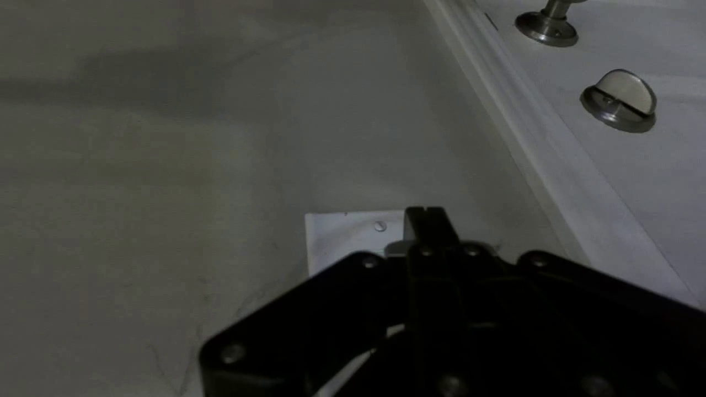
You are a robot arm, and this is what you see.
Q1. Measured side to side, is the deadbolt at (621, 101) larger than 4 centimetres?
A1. yes

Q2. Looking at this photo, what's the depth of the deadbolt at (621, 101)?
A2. 13.6 inches

